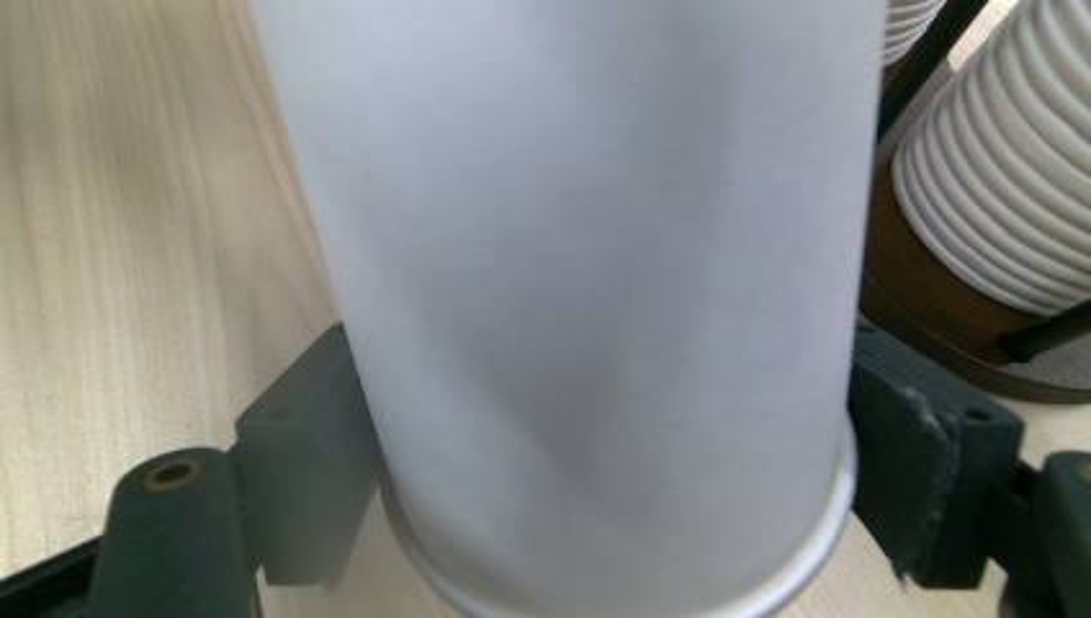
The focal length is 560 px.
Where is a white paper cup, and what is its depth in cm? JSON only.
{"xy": [585, 163], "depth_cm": 4.5}
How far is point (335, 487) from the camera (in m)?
0.072
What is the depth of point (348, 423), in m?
0.074
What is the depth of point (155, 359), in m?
0.140
